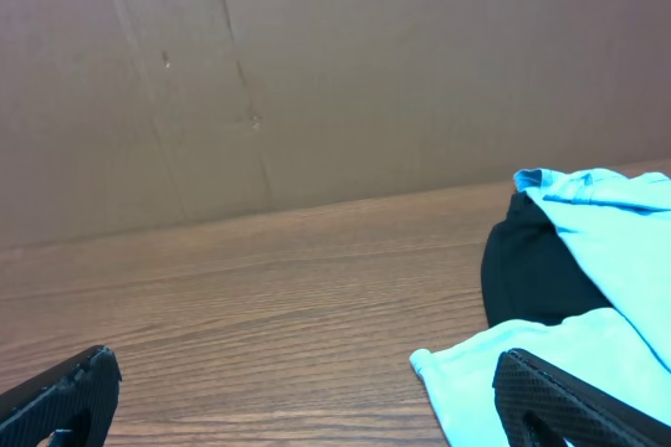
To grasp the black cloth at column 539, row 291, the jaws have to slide right.
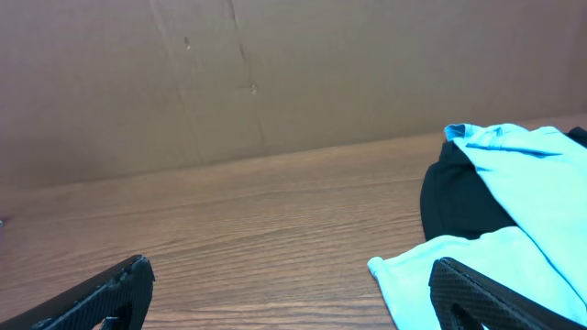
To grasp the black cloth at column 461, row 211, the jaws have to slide right.
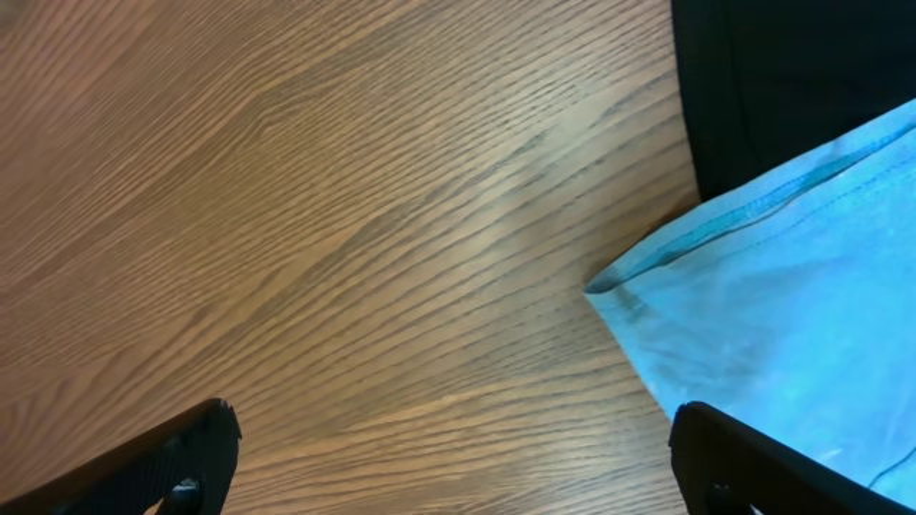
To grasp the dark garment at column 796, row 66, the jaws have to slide right.
